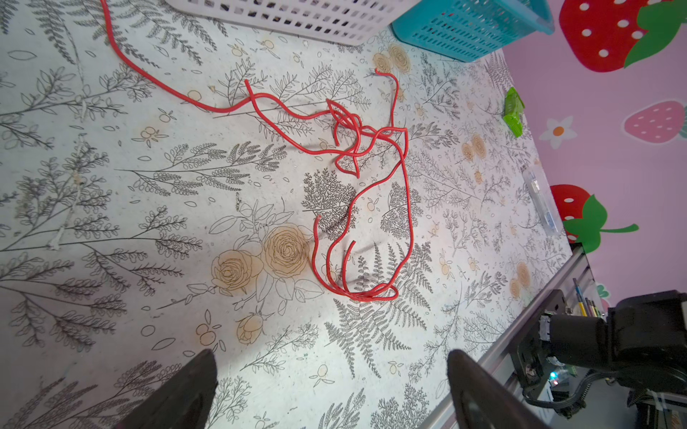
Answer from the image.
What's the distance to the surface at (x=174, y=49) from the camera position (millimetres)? 173 millimetres
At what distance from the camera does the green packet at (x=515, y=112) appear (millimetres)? 435 millimetres
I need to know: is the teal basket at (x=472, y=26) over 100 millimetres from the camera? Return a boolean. True
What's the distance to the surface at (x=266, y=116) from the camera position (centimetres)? 19.9 centimetres
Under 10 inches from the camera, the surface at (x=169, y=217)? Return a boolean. True
